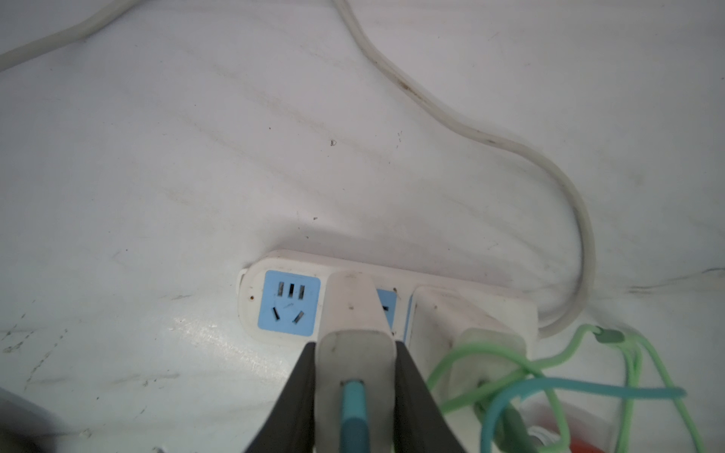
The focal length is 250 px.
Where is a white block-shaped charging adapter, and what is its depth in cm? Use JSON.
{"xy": [356, 343], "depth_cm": 7.9}
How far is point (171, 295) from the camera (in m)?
0.176
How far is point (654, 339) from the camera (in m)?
0.200
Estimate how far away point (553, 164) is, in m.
0.192
